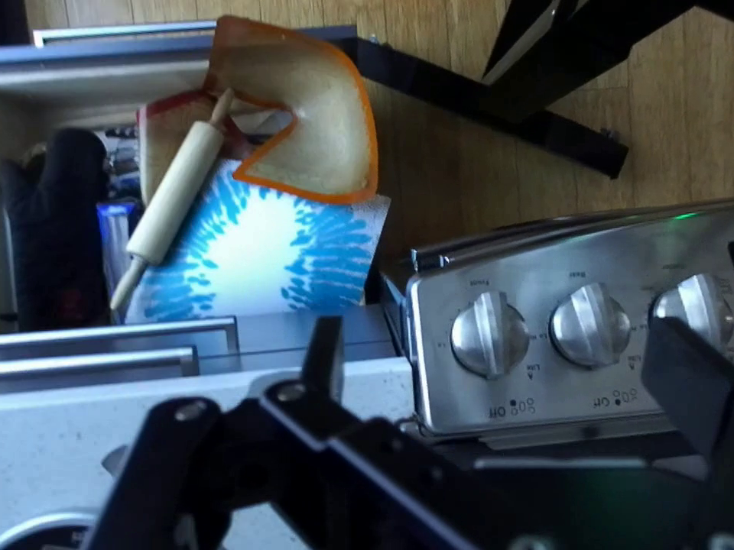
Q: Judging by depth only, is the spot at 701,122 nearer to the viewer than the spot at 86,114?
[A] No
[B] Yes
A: A
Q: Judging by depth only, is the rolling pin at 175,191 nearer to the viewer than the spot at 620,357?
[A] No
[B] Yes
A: A
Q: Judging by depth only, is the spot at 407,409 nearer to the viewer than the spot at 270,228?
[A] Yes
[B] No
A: A
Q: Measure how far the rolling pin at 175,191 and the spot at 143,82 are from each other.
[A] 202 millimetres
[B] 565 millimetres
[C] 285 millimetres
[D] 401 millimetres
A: A
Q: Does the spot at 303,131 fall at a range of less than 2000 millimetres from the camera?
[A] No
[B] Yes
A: B
